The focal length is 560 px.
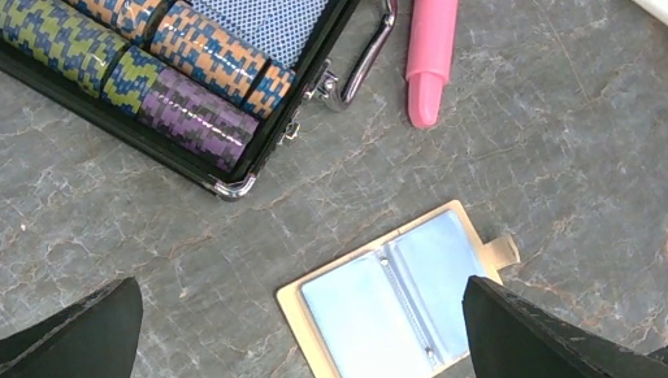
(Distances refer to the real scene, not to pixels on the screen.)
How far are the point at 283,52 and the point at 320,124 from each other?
5.9cm

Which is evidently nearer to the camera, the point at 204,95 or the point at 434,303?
the point at 204,95

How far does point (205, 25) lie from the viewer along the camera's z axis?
35.5 centimetres

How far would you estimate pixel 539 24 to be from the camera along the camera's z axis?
1.629ft

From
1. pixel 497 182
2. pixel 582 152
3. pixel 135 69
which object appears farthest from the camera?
pixel 582 152

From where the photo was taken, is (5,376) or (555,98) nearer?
(5,376)

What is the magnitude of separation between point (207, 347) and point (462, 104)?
10.54 inches

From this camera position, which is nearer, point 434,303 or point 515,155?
point 434,303

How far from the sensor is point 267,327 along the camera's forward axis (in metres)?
0.368

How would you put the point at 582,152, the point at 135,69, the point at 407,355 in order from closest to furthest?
the point at 135,69 → the point at 407,355 → the point at 582,152

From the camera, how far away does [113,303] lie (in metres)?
0.124

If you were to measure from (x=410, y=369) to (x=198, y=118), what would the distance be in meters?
0.219

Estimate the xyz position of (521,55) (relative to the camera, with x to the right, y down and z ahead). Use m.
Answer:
(0.156, -0.111, 0.483)

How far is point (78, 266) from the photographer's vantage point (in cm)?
34.3

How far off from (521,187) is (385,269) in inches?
5.45

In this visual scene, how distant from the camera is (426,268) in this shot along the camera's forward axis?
405 millimetres

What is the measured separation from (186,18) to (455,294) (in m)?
0.261

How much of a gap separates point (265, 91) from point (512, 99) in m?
0.219

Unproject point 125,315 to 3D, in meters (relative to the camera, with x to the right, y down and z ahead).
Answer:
(-0.050, 0.030, 0.132)

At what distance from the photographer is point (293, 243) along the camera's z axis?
15.25 inches

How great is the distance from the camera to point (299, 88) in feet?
1.222

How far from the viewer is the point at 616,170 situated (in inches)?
19.12

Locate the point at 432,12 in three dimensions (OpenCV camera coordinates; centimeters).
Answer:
(7.2, -13.1, 42.9)
